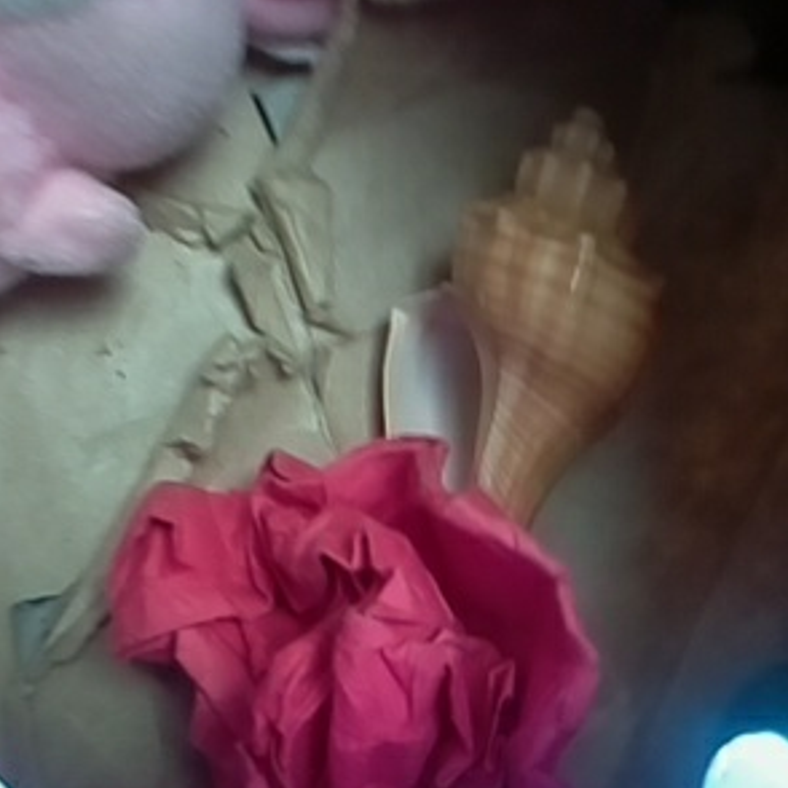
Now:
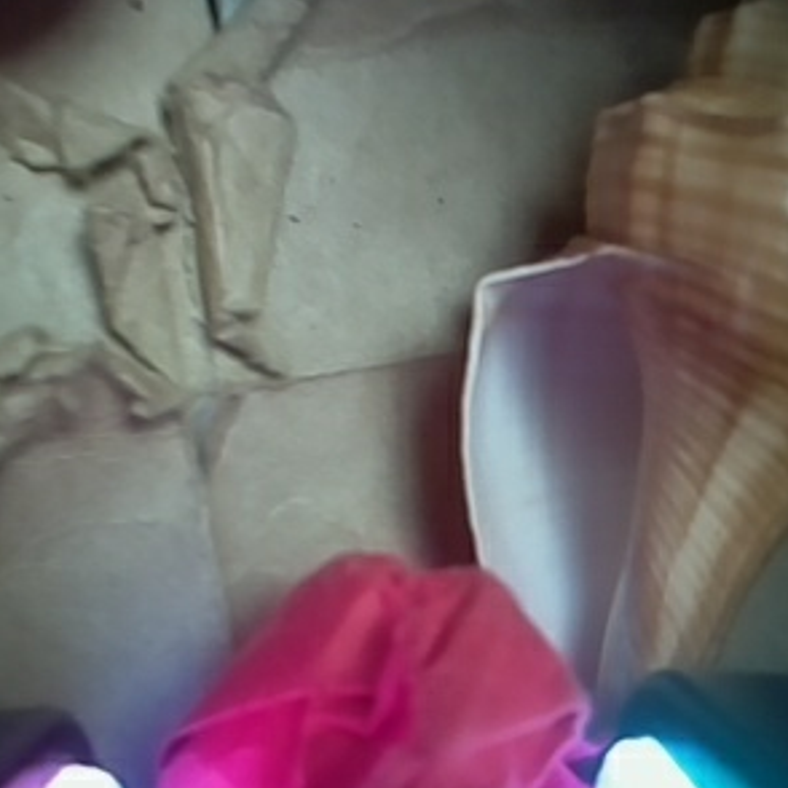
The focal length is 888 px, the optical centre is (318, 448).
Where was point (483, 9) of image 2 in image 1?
[428, 84]
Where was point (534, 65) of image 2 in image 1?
[467, 110]
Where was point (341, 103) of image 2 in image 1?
[353, 165]
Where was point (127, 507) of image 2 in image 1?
[280, 428]
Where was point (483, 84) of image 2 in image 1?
[437, 130]
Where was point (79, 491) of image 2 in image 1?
[252, 423]
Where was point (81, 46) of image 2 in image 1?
[198, 168]
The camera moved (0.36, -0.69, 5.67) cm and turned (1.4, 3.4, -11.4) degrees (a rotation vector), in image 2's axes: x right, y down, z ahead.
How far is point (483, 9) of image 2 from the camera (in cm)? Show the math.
In image 1: (428, 84)
Lens distortion: too large to triangulate
Depth ~ 8.9 cm
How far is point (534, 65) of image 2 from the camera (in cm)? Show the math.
In image 1: (467, 110)
Lens distortion: small
With the camera's turn undone = (467, 110) rotated by (-1.4, -3.4, 11.4) degrees = (473, 168)
Parallax in y = 168 - 65 = 103 px
Pixels from centre = 168 - 448 = -280 px
Depth = (focal length * move down - pixels from centre * move ahead) / parallax = (888 * (-0.69) - (-280) * 5.67) / 103 = (-612.72 - (-1587.6)) / 103 = 974.88 / 103 = 9.5 cm
